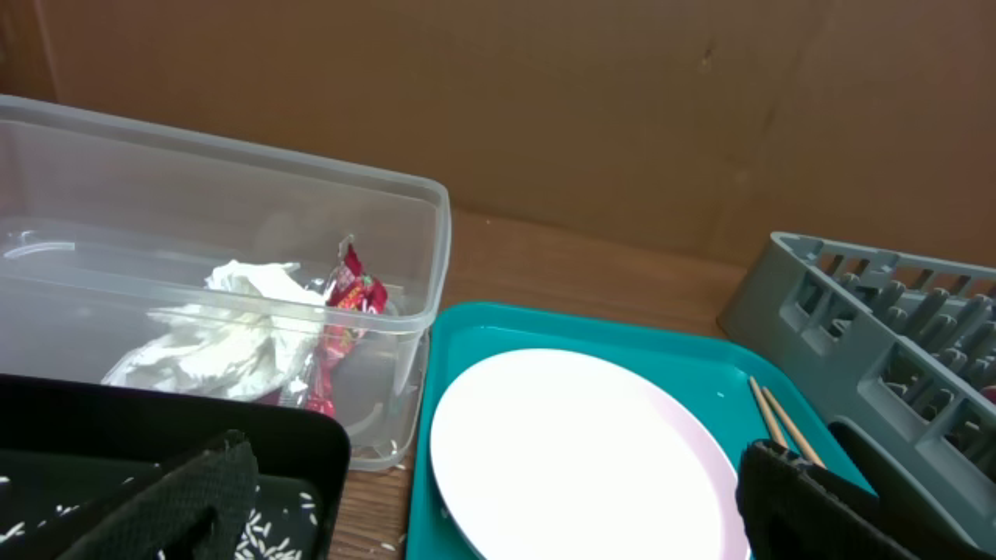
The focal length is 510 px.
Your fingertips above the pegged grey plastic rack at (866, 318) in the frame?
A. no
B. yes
A. no
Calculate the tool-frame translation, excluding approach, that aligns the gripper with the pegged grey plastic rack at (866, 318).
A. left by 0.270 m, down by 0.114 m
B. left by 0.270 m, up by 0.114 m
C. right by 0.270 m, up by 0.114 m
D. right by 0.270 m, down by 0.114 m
D. right by 0.270 m, down by 0.114 m
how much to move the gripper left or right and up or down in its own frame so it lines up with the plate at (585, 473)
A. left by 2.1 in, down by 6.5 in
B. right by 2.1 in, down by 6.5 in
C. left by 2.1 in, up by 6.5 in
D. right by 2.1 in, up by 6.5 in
B. right by 2.1 in, down by 6.5 in
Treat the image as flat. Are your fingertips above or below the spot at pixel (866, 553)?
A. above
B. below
A. above
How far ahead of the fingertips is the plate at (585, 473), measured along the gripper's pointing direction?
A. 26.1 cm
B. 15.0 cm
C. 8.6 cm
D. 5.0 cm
B. 15.0 cm
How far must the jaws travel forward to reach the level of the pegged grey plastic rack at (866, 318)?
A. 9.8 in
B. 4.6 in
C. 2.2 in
A. 9.8 in
